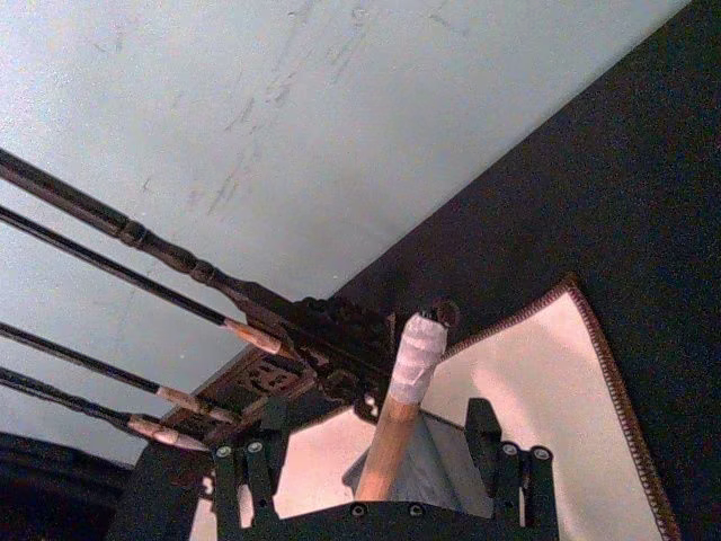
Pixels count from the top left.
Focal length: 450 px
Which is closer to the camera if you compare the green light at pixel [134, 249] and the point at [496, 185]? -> Not in this picture
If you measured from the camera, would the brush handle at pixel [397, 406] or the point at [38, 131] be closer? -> The brush handle at pixel [397, 406]
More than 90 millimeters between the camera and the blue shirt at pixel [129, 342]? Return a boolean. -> Blue shirt not found
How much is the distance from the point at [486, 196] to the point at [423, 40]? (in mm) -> About 125 millimeters
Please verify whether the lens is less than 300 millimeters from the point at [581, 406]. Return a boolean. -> True
